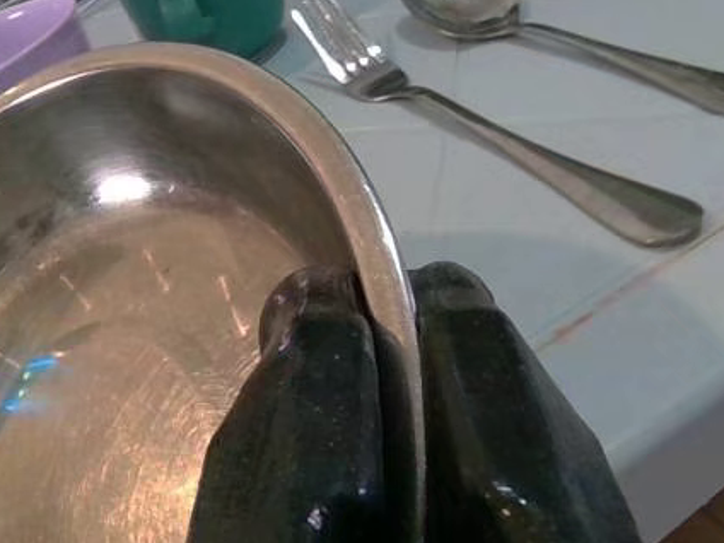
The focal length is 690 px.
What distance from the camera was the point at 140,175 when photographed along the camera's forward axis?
0.496 feet

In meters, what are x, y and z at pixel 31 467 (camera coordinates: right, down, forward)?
(-0.073, 0.043, 0.149)

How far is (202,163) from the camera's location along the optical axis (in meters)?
0.139

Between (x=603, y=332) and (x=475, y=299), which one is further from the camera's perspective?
(x=603, y=332)

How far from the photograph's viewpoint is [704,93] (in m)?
0.204

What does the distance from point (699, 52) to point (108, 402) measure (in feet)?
0.668

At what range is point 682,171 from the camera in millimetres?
184

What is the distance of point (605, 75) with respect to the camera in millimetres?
226

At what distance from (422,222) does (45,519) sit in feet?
0.391

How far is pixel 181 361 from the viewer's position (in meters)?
0.140

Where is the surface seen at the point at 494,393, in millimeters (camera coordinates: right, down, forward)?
(13, 12, 67)

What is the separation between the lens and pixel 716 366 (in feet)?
0.462

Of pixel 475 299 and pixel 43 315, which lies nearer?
pixel 475 299

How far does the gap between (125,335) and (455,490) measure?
0.109m

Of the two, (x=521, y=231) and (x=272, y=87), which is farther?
(x=521, y=231)

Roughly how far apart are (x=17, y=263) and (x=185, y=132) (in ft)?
0.214

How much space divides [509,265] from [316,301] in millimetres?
104

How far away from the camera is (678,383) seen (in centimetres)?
14.0

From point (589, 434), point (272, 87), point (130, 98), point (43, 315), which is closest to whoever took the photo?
point (589, 434)

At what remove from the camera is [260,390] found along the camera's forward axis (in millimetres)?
68

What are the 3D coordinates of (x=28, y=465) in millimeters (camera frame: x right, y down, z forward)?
(-74, 43, 149)

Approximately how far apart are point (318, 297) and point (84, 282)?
10.0 cm

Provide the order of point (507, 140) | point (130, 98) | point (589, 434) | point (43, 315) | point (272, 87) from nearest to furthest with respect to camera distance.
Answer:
point (589, 434) < point (272, 87) < point (130, 98) < point (43, 315) < point (507, 140)
